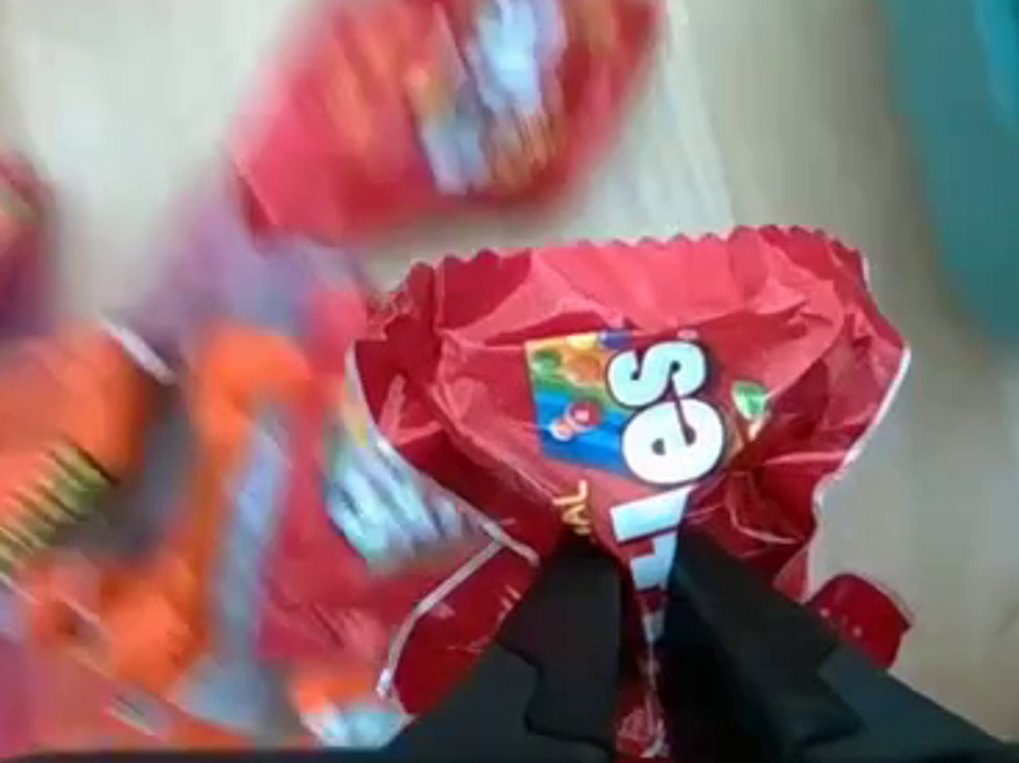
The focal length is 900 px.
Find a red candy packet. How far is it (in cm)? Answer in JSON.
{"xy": [628, 403], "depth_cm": 9.7}
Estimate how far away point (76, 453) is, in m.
0.157
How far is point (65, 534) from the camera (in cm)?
16.0
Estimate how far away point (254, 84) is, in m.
0.181
